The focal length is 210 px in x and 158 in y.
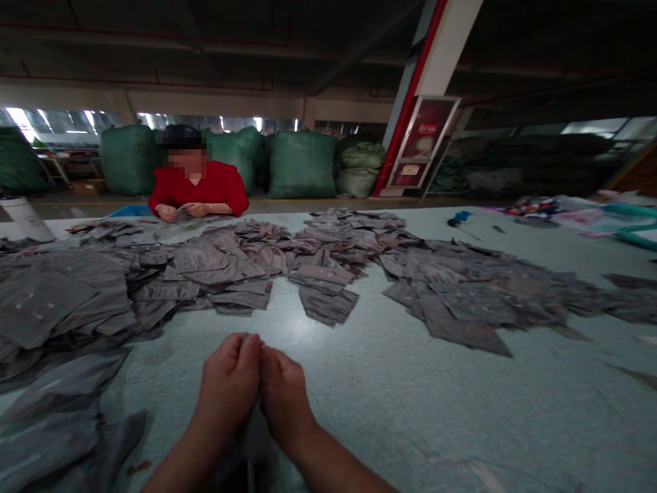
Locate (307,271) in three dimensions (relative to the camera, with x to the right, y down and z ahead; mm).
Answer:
(-64, 96, 621)

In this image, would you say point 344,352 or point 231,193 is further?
point 231,193

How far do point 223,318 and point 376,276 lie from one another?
1.476 feet

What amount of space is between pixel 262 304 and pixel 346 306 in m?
0.196

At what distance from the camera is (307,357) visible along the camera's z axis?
15.30 inches

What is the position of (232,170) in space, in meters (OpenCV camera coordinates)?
(-0.505, -0.537, 1.010)

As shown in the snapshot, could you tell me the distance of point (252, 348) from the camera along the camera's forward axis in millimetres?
236

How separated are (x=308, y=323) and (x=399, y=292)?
280 millimetres

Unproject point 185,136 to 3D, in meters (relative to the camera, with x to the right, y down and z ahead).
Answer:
(-0.626, -0.649, 0.788)

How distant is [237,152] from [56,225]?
3.421 m

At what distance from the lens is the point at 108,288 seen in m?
0.311

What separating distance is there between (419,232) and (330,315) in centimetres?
79.9

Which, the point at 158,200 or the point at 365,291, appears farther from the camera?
the point at 158,200

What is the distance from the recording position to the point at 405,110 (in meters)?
3.933

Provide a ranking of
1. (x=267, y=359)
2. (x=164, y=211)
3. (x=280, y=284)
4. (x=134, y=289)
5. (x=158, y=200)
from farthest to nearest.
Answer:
(x=158, y=200), (x=164, y=211), (x=280, y=284), (x=134, y=289), (x=267, y=359)

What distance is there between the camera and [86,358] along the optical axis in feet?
0.875

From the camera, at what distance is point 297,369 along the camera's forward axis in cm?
25.5

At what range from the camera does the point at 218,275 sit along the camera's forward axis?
1.648ft

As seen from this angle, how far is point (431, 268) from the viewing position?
2.356ft

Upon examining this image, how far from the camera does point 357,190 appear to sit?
506.6 centimetres

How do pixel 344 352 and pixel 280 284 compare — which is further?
pixel 280 284

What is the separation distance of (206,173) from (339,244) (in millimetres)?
832

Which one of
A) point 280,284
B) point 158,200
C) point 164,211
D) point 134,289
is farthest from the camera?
point 158,200
